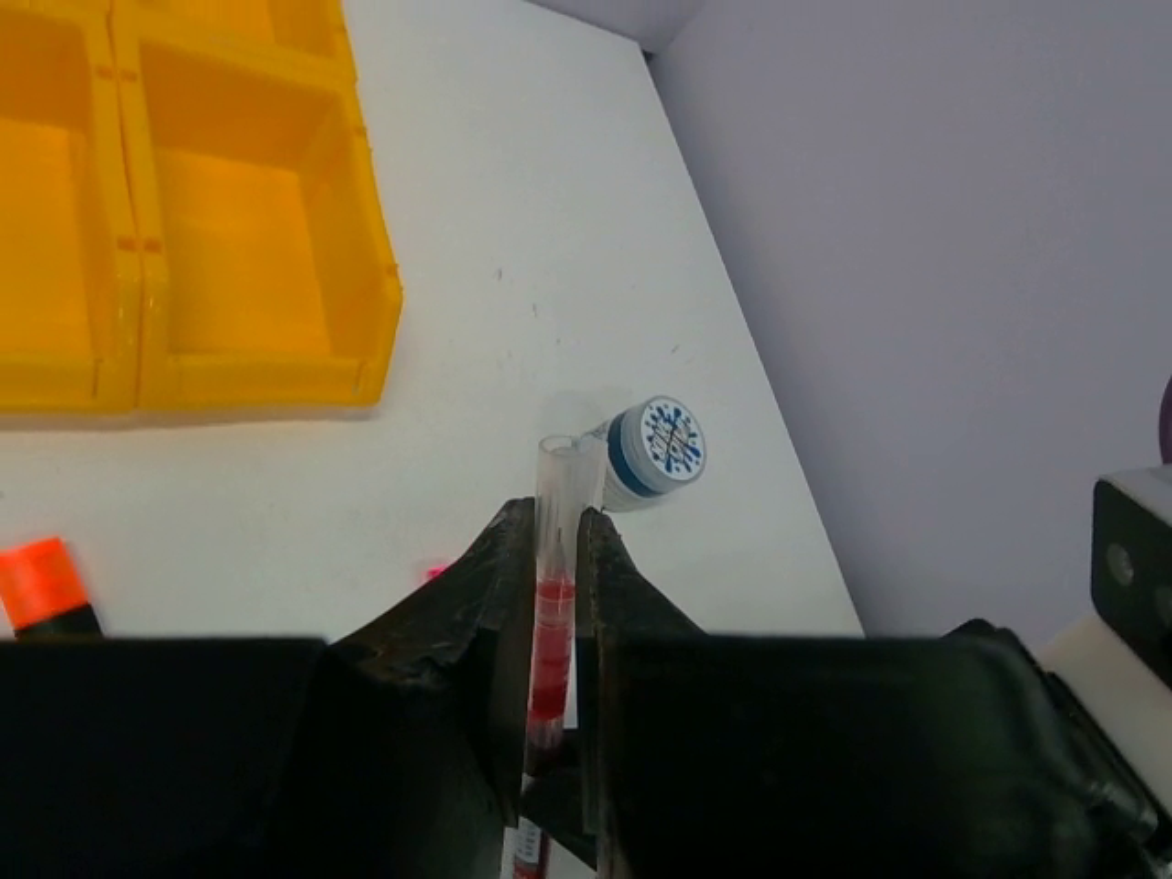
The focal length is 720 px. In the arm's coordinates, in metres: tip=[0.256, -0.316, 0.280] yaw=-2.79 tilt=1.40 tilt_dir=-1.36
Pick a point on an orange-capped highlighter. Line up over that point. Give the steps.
Orange-capped highlighter: pixel (43, 594)
Going straight down, the gripper lands at: (209, 676)
Error right in the picture ≈ -0.073 m
Error up in the picture ≈ 0.022 m
Picture right, in the arm's axes = (cos(yaw), sin(yaw)) = (cos(-2.79), sin(-2.79)) = (-0.939, -0.344)
Picture up, in the arm's axes = (-sin(yaw), cos(yaw)) = (0.344, -0.939)
Move = error right · picture right + error up · picture up = -0.073 · (-0.939, -0.344) + 0.022 · (0.344, -0.939) = (0.076, 0.004) m
Goal = tip + move = (0.256, -0.316) + (0.076, 0.004) = (0.332, -0.312) m
Length of the move = √(0.076² + 0.004²) = 0.076 m
Lined up to begin with (within 0.02 m)? 0.076 ≥ 0.02, so no
